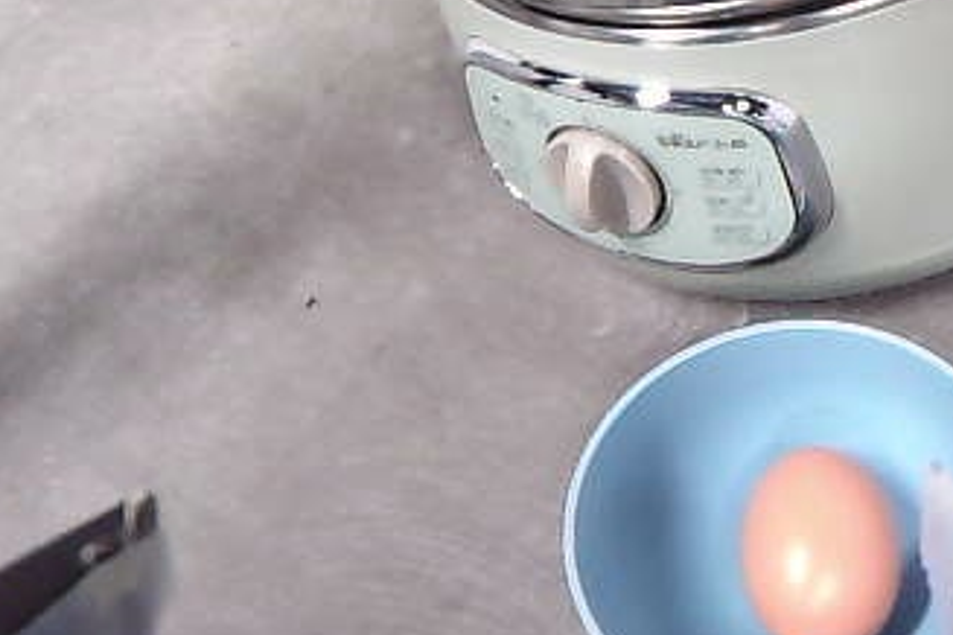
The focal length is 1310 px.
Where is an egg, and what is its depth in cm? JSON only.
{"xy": [823, 554], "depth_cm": 35.1}
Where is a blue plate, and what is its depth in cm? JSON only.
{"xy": [625, 543], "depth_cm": 37.1}
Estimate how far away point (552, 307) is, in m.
0.48
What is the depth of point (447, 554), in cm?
42.9
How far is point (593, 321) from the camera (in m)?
0.47
